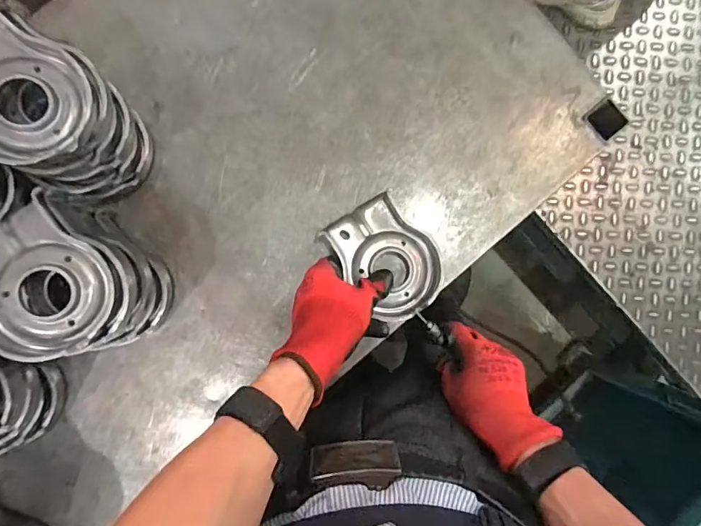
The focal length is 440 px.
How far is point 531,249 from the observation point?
1102 mm

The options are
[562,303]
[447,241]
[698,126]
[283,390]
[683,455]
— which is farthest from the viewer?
[562,303]

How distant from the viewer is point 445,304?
1.102 m

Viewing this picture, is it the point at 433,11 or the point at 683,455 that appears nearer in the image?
the point at 433,11

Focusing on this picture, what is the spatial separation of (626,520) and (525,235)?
85.5 cm

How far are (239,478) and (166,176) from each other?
1.100ft

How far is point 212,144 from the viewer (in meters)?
0.486

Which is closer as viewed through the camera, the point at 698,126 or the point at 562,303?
the point at 698,126

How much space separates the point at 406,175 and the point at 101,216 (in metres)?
0.314

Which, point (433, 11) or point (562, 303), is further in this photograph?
point (562, 303)

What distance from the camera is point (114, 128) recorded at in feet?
1.398

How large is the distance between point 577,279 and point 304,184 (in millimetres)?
861

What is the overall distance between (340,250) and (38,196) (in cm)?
25.5

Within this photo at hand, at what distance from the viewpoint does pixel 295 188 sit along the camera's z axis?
0.477m

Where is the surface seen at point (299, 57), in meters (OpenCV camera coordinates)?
(-0.055, -0.225, 0.486)

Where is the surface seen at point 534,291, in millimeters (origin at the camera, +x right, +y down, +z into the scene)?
(509, 80, 1177)

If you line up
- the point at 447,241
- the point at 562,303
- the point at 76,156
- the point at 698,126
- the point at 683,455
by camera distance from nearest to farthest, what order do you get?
1. the point at 76,156
2. the point at 447,241
3. the point at 683,455
4. the point at 698,126
5. the point at 562,303

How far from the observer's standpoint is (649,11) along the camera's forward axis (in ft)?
2.938

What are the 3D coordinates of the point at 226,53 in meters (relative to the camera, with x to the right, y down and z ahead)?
(-0.133, -0.227, 0.488)

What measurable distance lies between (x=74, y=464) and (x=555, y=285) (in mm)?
1056

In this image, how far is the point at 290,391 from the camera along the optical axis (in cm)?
31.4

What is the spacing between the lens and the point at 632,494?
712 mm

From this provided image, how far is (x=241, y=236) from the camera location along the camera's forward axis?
0.479 meters
